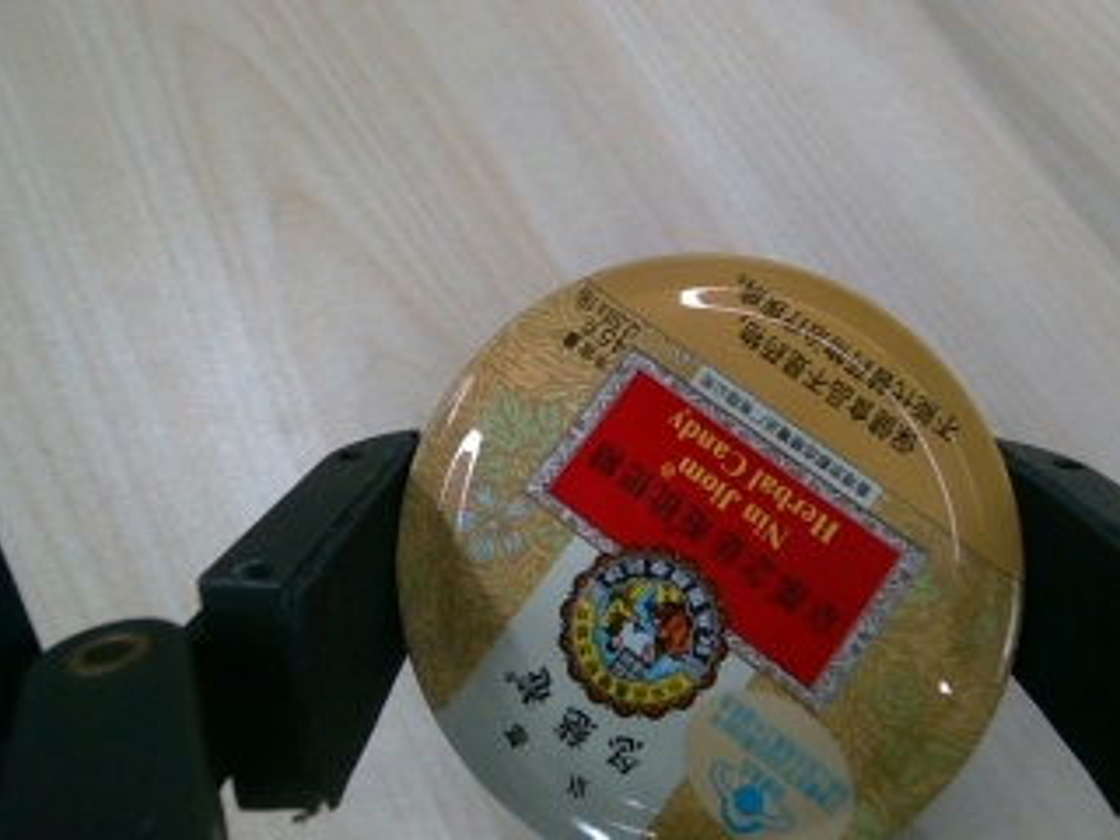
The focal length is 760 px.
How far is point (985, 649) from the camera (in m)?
0.070
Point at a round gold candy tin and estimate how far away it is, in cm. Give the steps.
Position in the image: (708, 540)
Edge pixels: (400, 545), (1016, 545)
Span in the image = 1016 - 400 = 616 px
Actual span ≈ 6.0 cm
Distance = focal length · actual span / span in the image = 760 · 6.0 / 616 = 7.4 cm
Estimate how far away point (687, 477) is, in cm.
7.3
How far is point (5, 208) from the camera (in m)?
0.140
